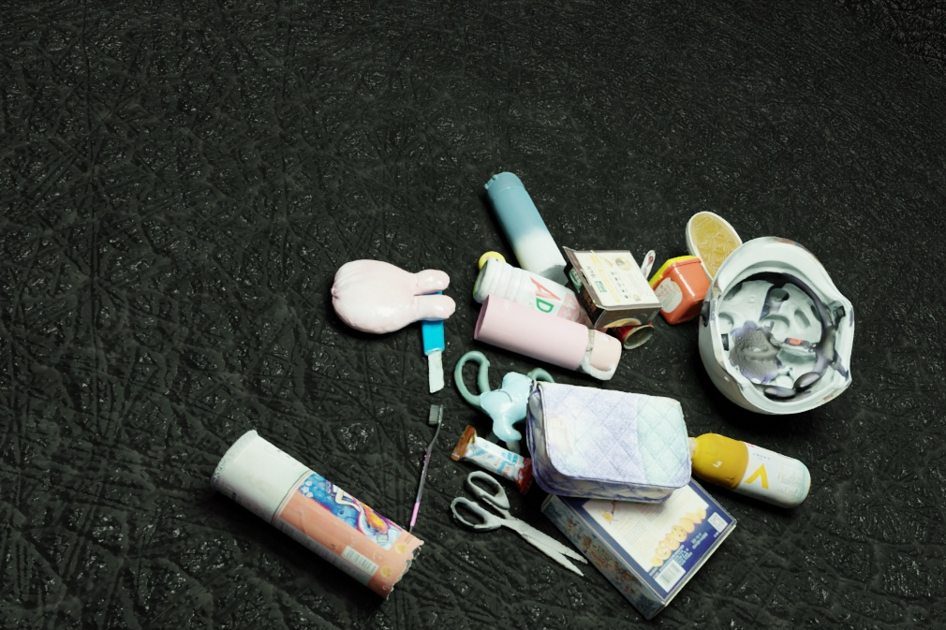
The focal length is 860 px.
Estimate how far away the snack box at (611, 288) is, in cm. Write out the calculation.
Edges: (562, 248), (657, 314)
Physical span across the line of sight ≈ 16.4 cm
Span in the image = √((657 − 562)² + (314 − 248)²) = 116 px
Depth = focal length × physical span ÷ span in the image = 860 × 16.4 ÷ 116 = 121.6 cm
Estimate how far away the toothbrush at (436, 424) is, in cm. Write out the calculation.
Edges: (436, 404), (414, 528)
Physical span across the line of sight ≈ 14.8 cm
Span in the image = √((436 − 414)² + (528 − 404)²) = 126 px
Depth = focal length × physical span ÷ span in the image = 860 × 14.8 ÷ 126 = 101.0 cm
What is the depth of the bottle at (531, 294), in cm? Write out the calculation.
Edges: (472, 294), (589, 319)
Physical span across the line of sight ≈ 17.0 cm
Span in the image = √((589 − 472)² + (319 − 294)²) = 120 px
Depth = focal length × physical span ÷ span in the image = 860 × 17.0 ÷ 120 = 121.8 cm
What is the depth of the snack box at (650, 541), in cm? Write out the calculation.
Edges: (548, 494), (663, 609)
Physical span across the line of sight ≈ 19.9 cm
Span in the image = √((663 − 548)² + (609 − 494)²) = 163 px
Depth = focal length × physical span ÷ span in the image = 860 × 19.9 ÷ 163 = 105.0 cm
